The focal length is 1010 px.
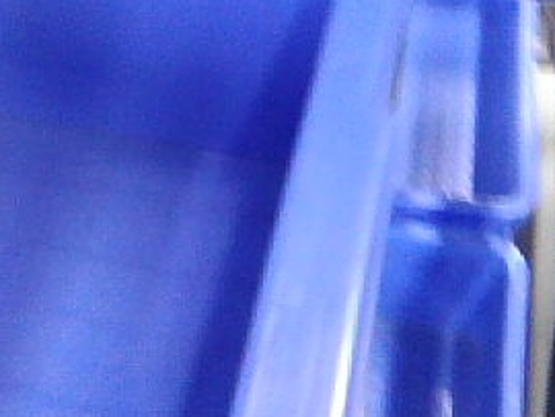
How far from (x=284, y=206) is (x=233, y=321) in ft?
0.548

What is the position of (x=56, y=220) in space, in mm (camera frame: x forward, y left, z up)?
(406, 89, -5)

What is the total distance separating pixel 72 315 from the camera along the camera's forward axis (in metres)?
0.385

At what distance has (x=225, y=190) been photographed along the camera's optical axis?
1.362 feet

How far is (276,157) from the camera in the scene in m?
0.415

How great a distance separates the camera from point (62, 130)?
42.3 cm

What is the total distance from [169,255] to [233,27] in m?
0.094

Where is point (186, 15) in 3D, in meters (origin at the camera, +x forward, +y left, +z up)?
(0.374, 0.034, 0.072)

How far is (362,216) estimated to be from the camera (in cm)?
22.3

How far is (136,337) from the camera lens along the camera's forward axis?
381 millimetres

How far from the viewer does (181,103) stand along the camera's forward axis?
1.334 feet

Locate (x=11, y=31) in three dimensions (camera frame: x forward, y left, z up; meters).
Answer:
(0.393, 0.105, 0.070)

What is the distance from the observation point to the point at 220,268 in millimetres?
397

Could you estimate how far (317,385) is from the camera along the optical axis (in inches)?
7.64
